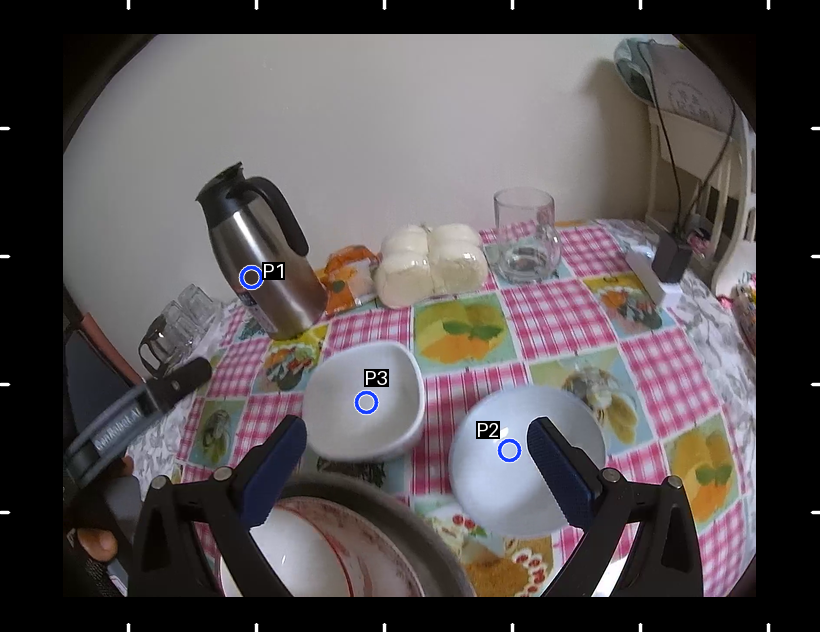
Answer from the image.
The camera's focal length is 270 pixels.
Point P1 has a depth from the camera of 317 millimetres.
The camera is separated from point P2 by 198 millimetres.
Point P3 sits 266 millimetres from the camera.
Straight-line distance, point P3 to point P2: 148 millimetres.
